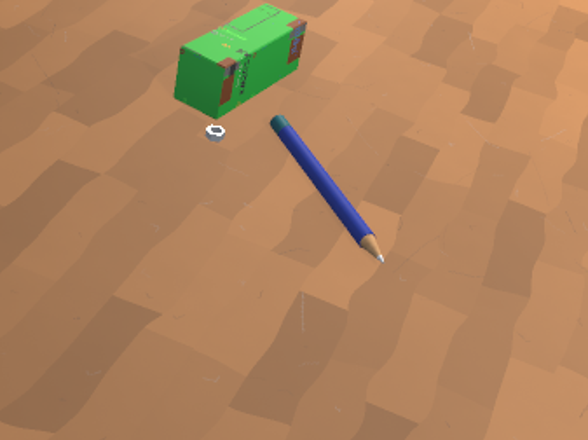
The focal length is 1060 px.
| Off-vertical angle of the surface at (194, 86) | 0° |
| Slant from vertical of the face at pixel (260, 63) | 0° |
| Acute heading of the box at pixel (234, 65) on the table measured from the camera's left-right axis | 58° |
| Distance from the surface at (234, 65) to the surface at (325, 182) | 0.093 metres |
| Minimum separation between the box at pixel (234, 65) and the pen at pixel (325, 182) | 0.027 metres |
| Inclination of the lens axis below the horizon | 37° |
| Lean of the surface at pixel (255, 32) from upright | 90° |
